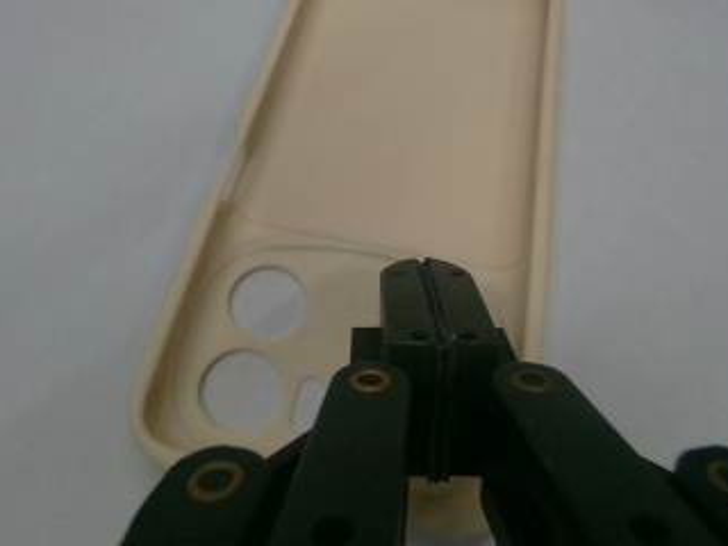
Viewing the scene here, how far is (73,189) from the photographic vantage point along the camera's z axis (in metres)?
0.129

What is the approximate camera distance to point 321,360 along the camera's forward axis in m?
0.111

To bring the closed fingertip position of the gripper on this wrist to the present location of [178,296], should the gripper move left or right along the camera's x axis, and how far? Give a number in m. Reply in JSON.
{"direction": "left", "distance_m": 0.055}

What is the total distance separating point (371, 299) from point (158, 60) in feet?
0.324

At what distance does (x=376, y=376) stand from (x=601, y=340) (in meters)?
0.069

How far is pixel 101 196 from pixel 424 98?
0.091 m

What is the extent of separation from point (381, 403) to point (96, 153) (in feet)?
0.371

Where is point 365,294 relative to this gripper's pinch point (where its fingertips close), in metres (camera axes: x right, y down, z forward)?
(-0.011, -0.002, 0.004)

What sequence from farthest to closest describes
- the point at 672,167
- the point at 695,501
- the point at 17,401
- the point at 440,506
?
the point at 672,167
the point at 17,401
the point at 440,506
the point at 695,501

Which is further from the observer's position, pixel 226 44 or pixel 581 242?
pixel 226 44

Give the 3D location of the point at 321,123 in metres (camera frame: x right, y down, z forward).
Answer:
(-0.012, -0.041, 0.137)

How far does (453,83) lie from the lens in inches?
5.64

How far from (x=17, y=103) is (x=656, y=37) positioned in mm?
191

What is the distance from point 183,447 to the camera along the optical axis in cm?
10.4

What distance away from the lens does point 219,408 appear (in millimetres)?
107

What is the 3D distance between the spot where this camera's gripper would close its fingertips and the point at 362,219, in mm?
27

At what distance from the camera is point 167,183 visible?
0.426 feet

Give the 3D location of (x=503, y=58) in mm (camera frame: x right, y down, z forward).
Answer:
(42, -65, 147)

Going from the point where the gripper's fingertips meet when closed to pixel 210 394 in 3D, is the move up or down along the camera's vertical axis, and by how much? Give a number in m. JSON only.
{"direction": "down", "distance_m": 0.019}

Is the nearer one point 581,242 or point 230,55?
point 581,242

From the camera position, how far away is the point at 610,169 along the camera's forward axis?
132 millimetres

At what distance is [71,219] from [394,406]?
104 millimetres

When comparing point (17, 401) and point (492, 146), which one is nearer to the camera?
point (17, 401)

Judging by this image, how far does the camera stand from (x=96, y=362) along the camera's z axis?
0.111m

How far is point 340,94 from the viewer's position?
0.141 metres

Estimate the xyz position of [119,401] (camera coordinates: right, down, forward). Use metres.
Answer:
(-0.053, 0.028, 0.107)

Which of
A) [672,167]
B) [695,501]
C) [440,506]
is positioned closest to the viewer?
[695,501]
